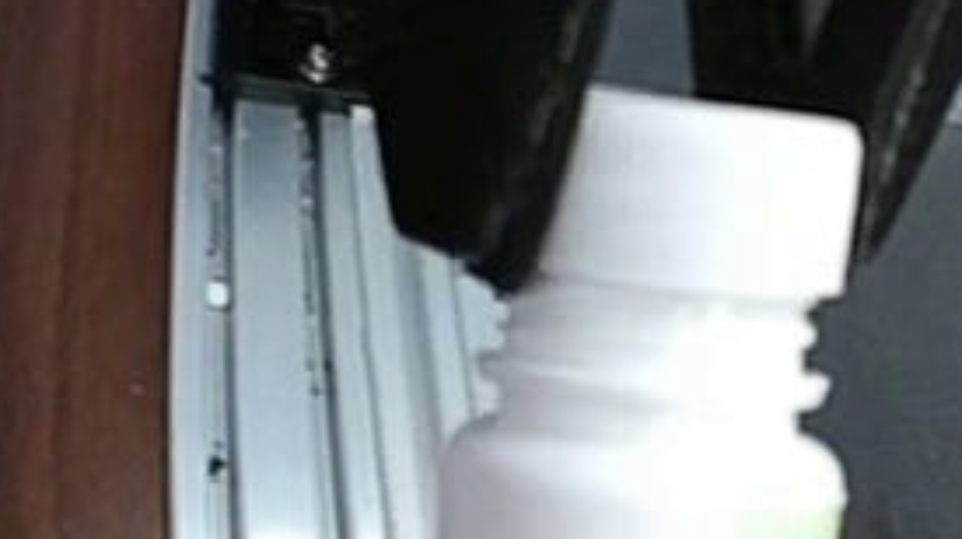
(1) If someone blew on the bottle @ (641, 512) from the side facing away from the middle of the photo, which way would it drift in the image, left or right?
Solution: left
(2) If a spotlight crossed the photo starting at the left edge, would it light the bottle @ (641, 512) before or after lighting the centre?
Solution: after
